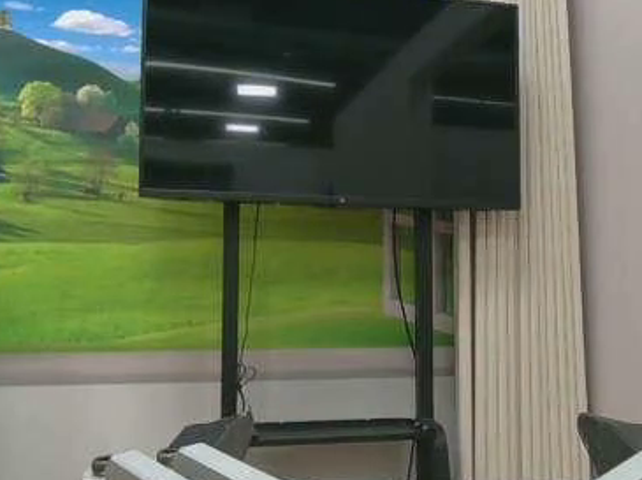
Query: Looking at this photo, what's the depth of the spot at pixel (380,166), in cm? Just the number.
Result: 172.3
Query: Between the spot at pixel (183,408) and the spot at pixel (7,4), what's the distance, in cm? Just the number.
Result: 115.7
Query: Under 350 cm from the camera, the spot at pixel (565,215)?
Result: Yes
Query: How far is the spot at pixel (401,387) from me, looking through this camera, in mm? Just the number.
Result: 1913
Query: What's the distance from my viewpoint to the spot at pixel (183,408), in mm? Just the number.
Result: 1843
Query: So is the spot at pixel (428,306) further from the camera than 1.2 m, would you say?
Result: Yes
